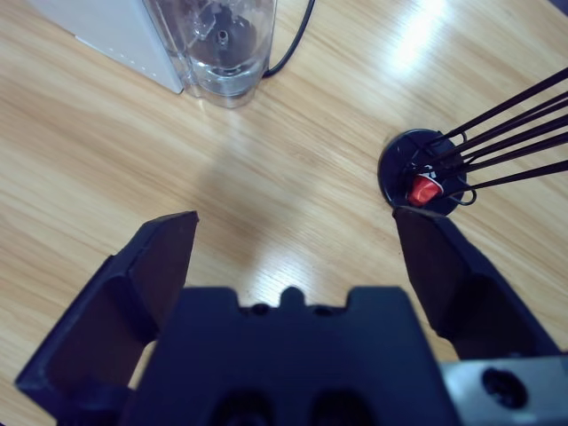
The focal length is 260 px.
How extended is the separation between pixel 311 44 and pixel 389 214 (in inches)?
8.62

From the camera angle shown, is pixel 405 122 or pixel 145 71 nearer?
pixel 145 71

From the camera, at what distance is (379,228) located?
310 mm

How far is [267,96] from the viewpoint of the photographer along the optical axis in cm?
29.7

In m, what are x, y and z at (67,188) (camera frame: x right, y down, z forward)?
(-0.225, -0.037, 0.262)

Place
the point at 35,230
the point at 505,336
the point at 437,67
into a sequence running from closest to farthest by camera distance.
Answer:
the point at 505,336
the point at 35,230
the point at 437,67

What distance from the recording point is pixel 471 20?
34.2 cm

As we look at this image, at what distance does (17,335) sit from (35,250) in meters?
0.086

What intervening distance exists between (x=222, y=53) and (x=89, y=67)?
17.4 cm

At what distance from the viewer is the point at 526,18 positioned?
1.175 ft

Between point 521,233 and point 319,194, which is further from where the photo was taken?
point 521,233

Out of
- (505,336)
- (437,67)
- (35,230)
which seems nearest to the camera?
(505,336)

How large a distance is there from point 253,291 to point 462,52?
40.1 centimetres

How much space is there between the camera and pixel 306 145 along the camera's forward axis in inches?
11.87

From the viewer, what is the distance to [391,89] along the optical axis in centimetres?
32.0

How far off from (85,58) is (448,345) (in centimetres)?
51.2

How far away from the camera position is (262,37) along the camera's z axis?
0.215 meters

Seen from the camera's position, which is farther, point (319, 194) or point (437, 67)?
point (437, 67)

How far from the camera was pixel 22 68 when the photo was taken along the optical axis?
259 mm

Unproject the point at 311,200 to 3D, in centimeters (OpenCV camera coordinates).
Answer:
(2.2, -2.9, 29.9)

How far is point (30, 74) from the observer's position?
260mm

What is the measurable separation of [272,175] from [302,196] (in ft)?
0.133

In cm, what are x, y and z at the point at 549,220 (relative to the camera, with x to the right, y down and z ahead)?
(35.0, -0.7, 34.9)
